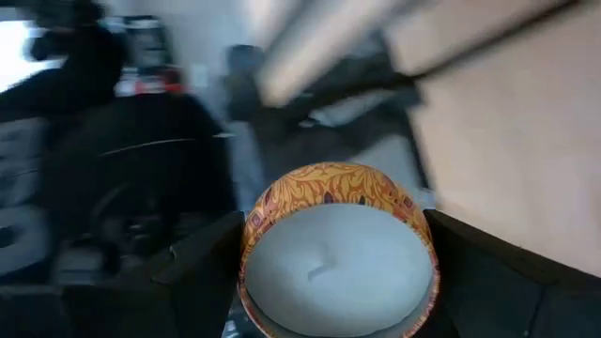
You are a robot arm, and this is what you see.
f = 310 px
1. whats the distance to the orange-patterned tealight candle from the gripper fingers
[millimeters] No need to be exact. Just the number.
18
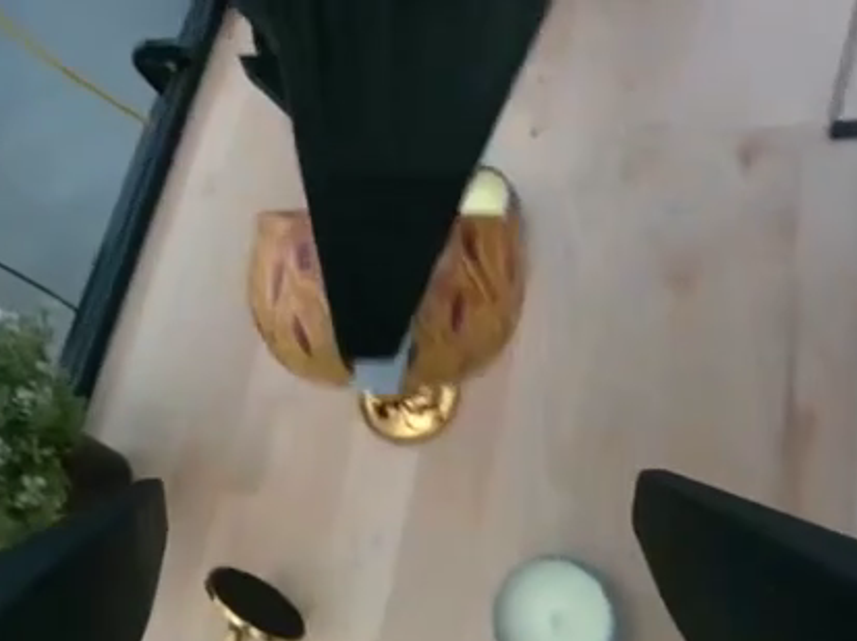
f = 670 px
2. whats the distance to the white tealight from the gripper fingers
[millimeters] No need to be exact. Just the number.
254
